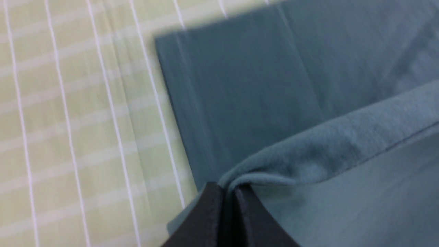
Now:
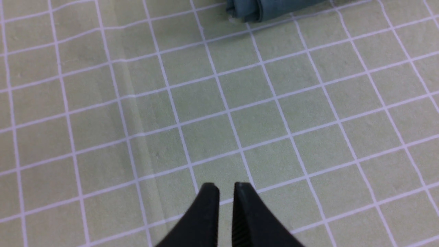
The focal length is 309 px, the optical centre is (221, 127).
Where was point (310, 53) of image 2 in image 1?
out of view
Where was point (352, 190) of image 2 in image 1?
out of view
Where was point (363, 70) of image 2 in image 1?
out of view
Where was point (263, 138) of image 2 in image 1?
out of view
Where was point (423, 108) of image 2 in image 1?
out of view
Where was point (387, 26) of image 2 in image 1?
out of view
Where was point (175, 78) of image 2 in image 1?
out of view
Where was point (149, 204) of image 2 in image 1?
out of view
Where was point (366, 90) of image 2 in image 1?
out of view
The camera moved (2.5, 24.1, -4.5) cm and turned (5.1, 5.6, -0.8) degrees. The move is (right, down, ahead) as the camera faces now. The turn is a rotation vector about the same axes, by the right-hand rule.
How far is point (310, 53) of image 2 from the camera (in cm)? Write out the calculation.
Same point in image 1: out of view, so can't triangulate
Depth ≈ 31.7 cm
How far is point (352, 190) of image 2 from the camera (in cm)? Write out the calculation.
Same point in image 1: out of view, so can't triangulate
Depth ≈ 27.5 cm
